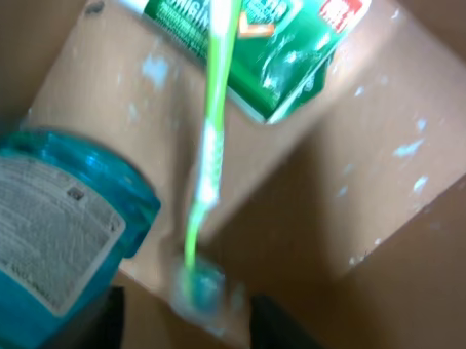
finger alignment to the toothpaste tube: right: 38 mm, up: 70 mm
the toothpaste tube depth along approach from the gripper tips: 57 mm
